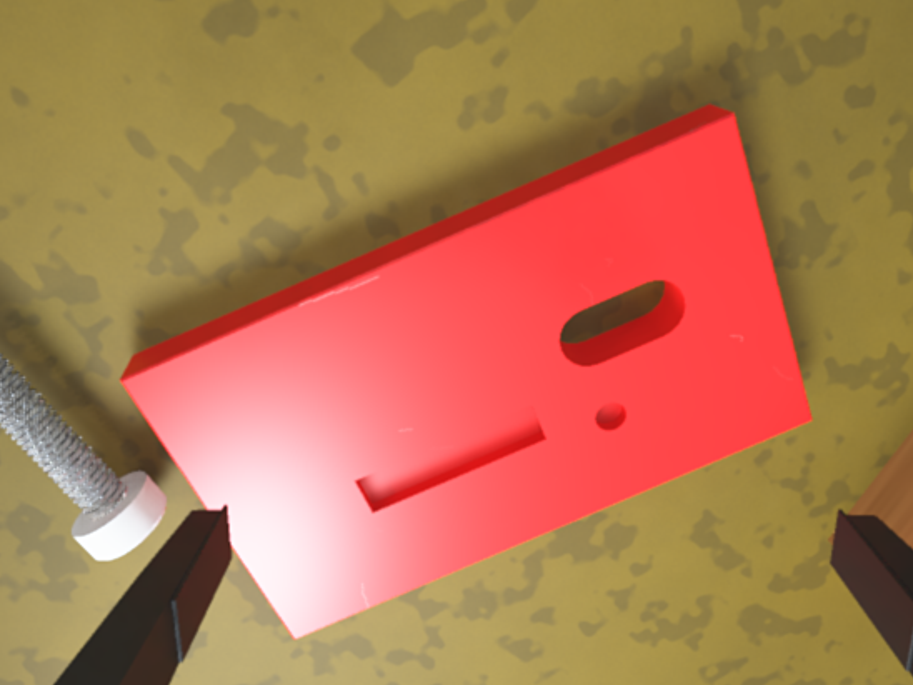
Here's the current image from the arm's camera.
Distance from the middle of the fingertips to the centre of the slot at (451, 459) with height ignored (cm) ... 2 cm
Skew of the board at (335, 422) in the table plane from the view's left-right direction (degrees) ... 22°
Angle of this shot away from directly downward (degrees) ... 26°
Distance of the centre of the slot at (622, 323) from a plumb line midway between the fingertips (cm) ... 3 cm
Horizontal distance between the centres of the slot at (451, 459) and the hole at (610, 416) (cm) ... 4 cm
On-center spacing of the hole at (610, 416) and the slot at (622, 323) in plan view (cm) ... 2 cm
